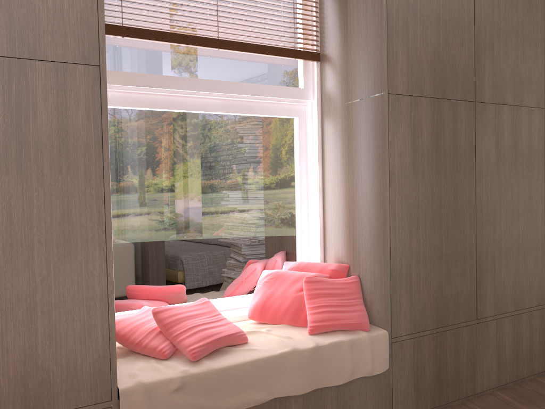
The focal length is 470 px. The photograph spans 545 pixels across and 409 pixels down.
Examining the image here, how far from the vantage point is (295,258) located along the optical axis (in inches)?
122

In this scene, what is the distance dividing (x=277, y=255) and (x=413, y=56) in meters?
1.43

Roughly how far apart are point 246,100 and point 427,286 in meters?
1.53

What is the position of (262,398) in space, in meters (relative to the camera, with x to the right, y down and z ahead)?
(-0.05, 0.89, 2.16)

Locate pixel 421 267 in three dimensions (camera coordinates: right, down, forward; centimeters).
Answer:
(84, 35, 265)

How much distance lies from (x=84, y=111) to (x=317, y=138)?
1.58 m

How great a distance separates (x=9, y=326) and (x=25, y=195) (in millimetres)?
473

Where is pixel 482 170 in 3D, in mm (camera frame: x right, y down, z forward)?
(1277, -209, 2870)

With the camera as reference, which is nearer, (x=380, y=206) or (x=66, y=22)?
(x=66, y=22)

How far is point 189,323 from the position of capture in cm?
230

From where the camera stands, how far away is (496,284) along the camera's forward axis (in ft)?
9.69

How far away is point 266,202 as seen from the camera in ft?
9.82

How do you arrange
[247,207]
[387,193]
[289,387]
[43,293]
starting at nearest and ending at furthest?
[43,293] < [289,387] < [387,193] < [247,207]

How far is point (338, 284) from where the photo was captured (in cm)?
267

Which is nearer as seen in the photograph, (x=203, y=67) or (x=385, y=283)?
(x=385, y=283)

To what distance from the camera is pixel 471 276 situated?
9.33ft

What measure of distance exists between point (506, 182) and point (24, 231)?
270 centimetres

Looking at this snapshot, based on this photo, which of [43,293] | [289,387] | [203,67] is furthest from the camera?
[203,67]

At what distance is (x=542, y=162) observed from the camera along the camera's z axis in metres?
3.15

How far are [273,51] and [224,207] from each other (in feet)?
3.21

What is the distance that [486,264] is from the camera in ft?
9.54

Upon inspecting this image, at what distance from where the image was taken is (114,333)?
73.8 inches

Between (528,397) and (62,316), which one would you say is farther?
(528,397)
